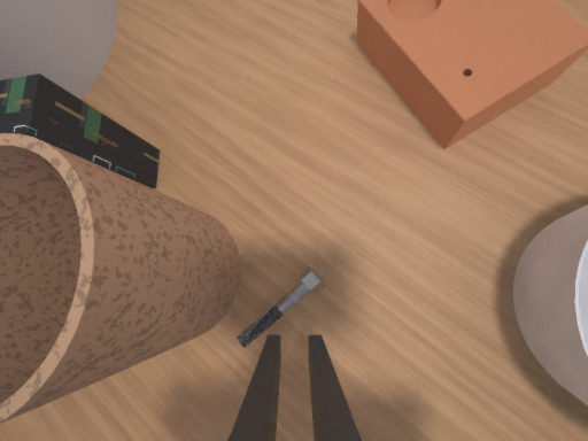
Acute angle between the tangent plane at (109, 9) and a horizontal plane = 85 degrees
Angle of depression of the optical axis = 74 degrees
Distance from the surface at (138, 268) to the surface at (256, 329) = 0.084 m
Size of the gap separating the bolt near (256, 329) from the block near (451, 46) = 0.100 m
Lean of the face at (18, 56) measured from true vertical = 3 degrees
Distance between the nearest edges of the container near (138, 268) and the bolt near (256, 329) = 0.015 m
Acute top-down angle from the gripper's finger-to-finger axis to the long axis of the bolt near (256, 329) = 40 degrees
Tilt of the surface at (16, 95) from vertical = 90 degrees
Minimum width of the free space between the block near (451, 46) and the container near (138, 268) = 0.131 m
